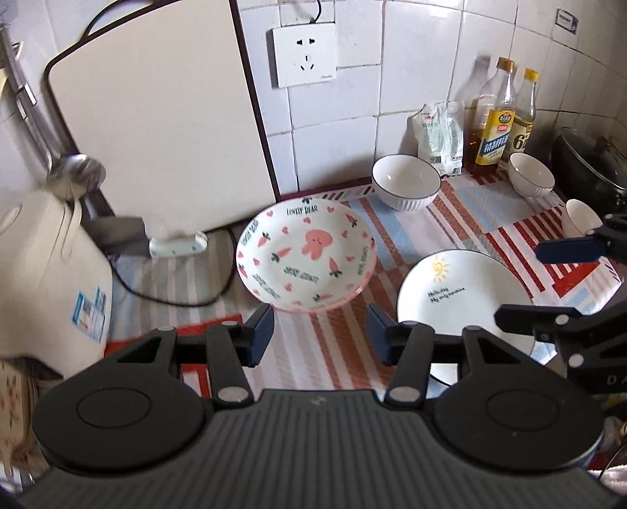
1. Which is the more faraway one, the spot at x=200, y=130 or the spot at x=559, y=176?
The spot at x=559, y=176
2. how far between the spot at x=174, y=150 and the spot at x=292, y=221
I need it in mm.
217mm
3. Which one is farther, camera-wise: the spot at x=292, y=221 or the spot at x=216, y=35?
The spot at x=292, y=221
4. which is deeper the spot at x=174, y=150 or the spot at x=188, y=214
The spot at x=188, y=214
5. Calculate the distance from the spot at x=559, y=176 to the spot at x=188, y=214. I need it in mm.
833mm
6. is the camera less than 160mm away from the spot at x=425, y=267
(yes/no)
No
